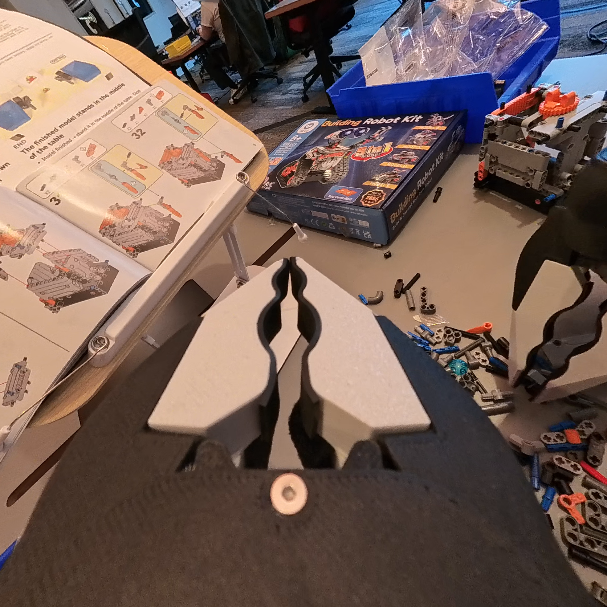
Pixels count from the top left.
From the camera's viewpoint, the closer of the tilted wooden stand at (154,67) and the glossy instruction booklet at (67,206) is the glossy instruction booklet.
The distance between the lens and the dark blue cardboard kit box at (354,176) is 41.4 cm.
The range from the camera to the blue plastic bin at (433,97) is 42.7 cm.
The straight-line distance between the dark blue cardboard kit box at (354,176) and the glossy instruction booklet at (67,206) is 34.0 cm.
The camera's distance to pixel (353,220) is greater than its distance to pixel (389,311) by 5.7 cm.
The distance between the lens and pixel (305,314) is 10.3 cm.
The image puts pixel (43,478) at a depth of 38.2 cm.
